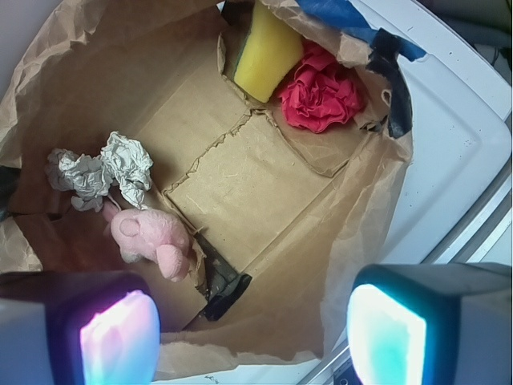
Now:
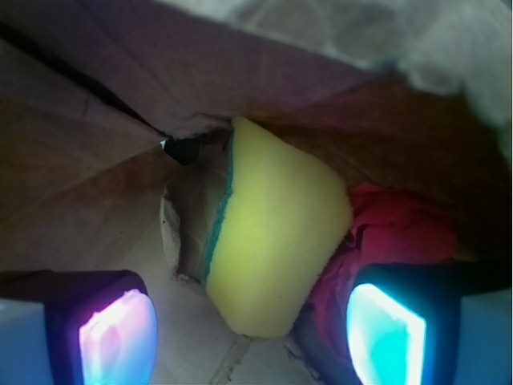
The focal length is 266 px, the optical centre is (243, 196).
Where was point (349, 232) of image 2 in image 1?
[301, 61]
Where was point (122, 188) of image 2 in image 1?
[196, 34]
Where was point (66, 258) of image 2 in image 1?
[164, 67]
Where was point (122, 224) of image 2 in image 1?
[194, 54]
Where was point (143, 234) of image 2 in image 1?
[205, 61]
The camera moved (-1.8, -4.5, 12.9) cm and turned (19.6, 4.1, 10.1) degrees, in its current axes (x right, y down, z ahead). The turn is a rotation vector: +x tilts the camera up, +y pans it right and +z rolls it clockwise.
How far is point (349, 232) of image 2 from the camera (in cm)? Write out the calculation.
Same point in image 1: (301, 61)
Lens distortion: small
Corrected for the turn = (301, 61) rotated by (-19.6, -4.1, -10.1) degrees = (262, 157)
Disparity in x = 262 - 349 = -87 px
Pixels from centre = 262 - 243 = 19 px
Depth = (focal length * move right - pixels from centre * move ahead) / disparity = (266 * (-1.8) - 19 * 12.9) / (-87) = (-478.8 - 245.1) / (-87) = -723.9 / (-87) = 8.3 cm
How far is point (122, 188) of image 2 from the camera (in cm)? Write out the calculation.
Same point in image 1: (196, 34)
Lens distortion: too large to triangulate
Estimated depth ≈ 12.5 cm
